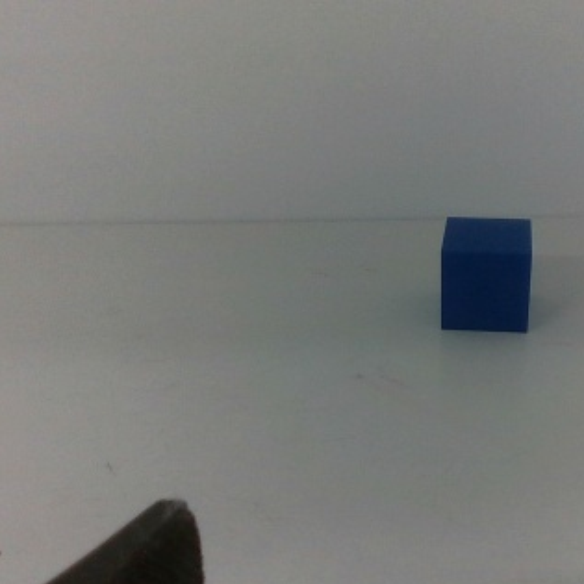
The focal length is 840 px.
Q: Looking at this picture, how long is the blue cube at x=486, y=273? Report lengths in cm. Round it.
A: 7 cm.
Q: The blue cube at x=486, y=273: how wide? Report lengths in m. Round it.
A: 0.05 m.
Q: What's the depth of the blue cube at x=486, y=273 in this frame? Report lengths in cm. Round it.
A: 47 cm.
